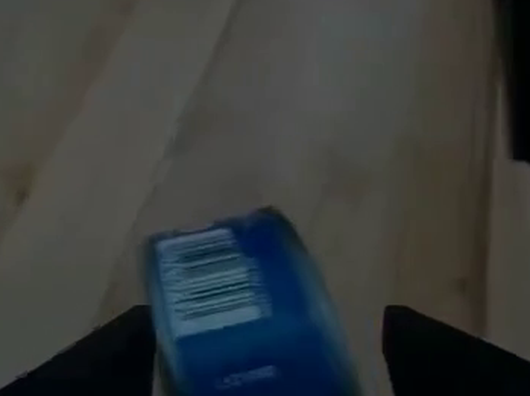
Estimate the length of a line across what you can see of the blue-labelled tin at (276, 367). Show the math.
Real span ≈ 3.3 cm
Opposite edges: (168, 393), (344, 352)
Span in pixels = sqrt((344 - 168)^2 + (393 - 352)^2) = 181 px
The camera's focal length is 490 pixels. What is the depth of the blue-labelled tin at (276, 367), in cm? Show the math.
Distance from the camera = focal length * real span / span in pixels = 490 * 3.3 / 181 = 8.9 cm
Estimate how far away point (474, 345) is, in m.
0.084
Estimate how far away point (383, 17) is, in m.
0.251
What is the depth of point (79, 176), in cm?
19.8
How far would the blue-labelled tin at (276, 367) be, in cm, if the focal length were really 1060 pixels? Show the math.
Distance from the camera = focal length * real span / span in pixels = 1060 * 3.3 / 181 = 19.3 cm
